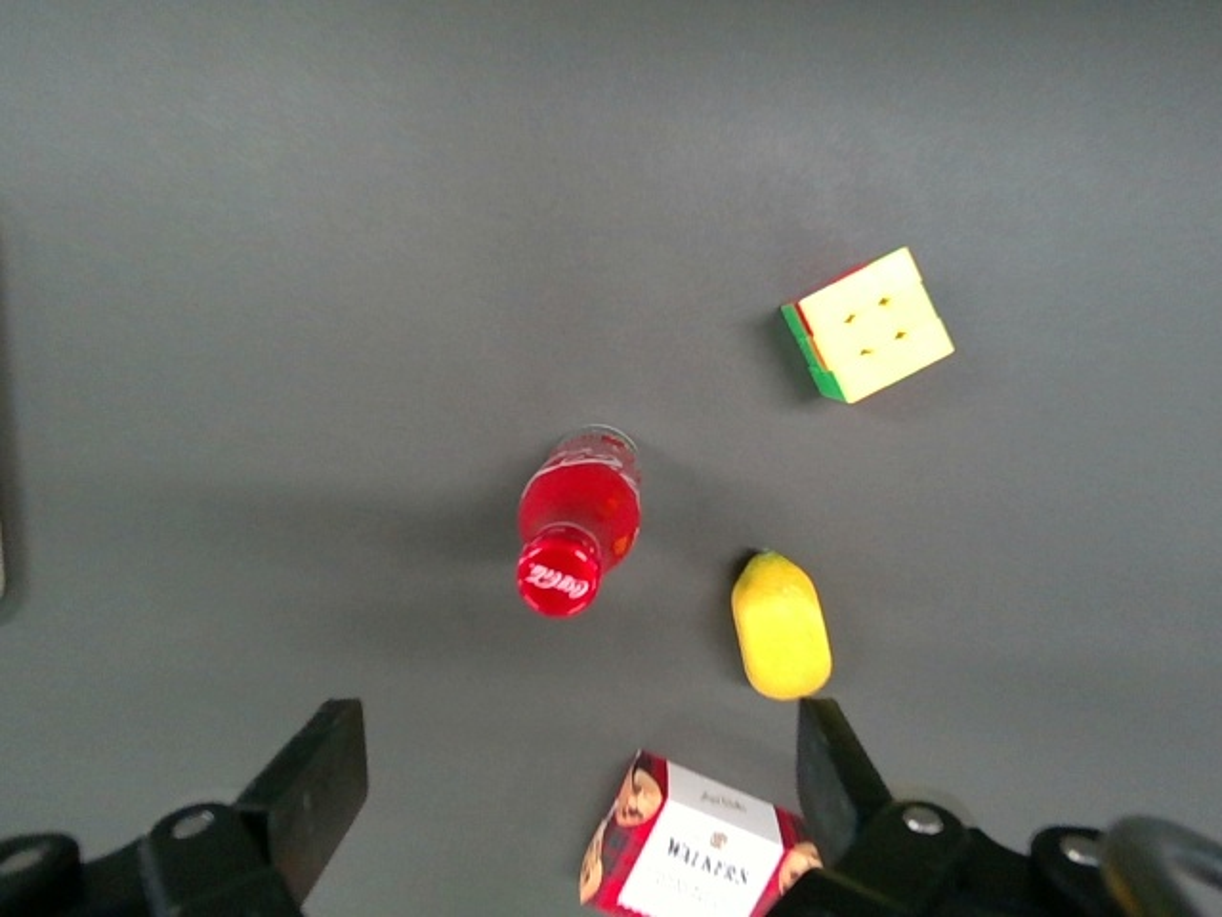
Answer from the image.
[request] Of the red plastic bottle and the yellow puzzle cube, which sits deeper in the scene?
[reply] yellow puzzle cube
